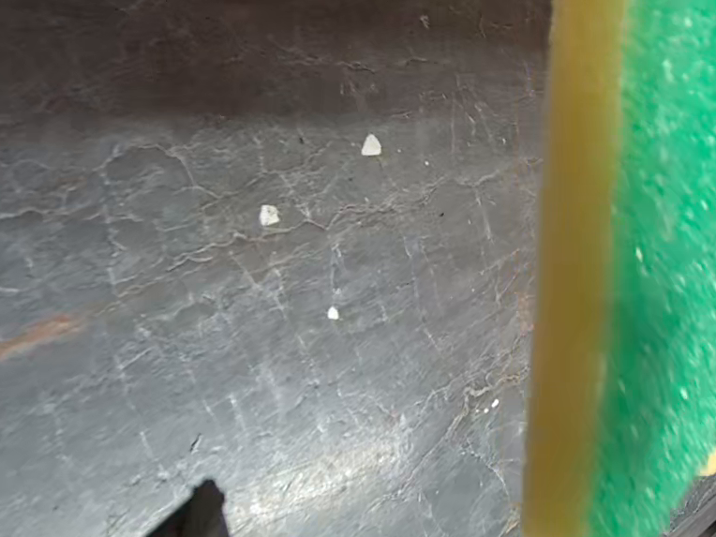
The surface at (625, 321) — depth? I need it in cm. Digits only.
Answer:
10
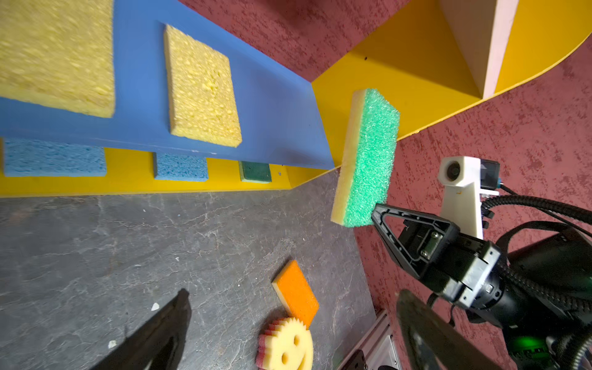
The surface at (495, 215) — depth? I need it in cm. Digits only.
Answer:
54
